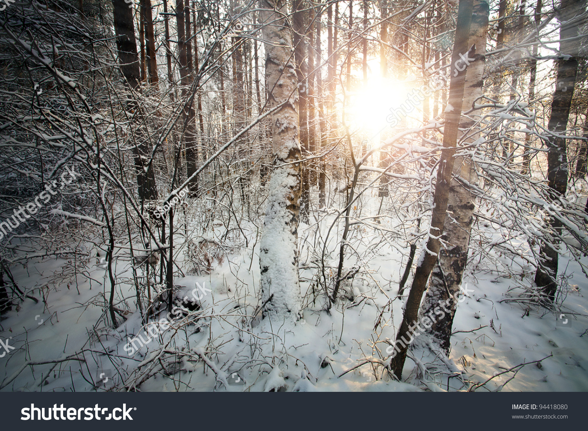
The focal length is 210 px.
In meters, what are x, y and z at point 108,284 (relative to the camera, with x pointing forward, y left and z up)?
(3.50, 3.05, -1.13)

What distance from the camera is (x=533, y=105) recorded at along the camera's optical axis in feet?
10.5

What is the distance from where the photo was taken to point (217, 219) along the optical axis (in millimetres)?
5637

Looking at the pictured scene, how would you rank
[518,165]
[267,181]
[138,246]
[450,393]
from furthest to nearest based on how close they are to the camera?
[267,181] → [138,246] → [518,165] → [450,393]

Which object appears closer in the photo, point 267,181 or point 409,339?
point 409,339

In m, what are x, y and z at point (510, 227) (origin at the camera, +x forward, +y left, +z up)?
(2.31, -2.35, -0.13)

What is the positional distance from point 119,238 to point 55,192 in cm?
139

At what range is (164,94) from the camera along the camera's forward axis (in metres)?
2.23

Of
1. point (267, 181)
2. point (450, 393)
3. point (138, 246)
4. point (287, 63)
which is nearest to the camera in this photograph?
point (450, 393)

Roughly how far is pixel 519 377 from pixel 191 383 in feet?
11.1

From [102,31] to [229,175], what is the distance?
3095mm

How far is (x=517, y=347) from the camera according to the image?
269 centimetres

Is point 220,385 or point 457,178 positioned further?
point 457,178

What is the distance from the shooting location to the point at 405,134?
2.01 m

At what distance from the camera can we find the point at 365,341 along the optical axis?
2.43 meters

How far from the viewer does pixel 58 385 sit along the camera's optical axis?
1.93m

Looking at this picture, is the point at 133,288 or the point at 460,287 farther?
the point at 133,288

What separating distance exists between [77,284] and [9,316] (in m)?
0.70

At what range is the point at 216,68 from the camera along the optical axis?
1.87m

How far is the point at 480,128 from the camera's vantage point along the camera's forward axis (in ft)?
7.80

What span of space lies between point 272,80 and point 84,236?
3525 mm

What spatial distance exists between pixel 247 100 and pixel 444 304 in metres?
9.19

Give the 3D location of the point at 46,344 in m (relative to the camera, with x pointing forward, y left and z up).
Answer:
(2.44, 2.83, -1.48)
